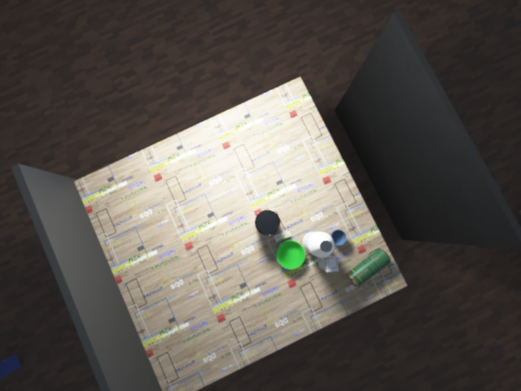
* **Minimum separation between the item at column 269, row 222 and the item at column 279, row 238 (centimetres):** 0.9
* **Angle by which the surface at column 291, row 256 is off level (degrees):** 0
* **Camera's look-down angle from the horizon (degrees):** 84
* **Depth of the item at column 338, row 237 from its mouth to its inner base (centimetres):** 3.4
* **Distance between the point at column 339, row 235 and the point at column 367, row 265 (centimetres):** 12.3
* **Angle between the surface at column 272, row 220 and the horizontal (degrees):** 0
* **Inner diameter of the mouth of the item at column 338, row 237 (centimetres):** 4.6
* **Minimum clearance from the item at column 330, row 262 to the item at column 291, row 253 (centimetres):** 4.3
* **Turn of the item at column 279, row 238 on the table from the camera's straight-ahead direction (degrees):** 69
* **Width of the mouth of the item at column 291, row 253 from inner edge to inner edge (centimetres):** 8.4
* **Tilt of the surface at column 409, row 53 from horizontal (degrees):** 89
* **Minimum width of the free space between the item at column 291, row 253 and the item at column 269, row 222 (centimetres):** 4.0
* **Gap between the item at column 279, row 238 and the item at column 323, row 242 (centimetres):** 4.0
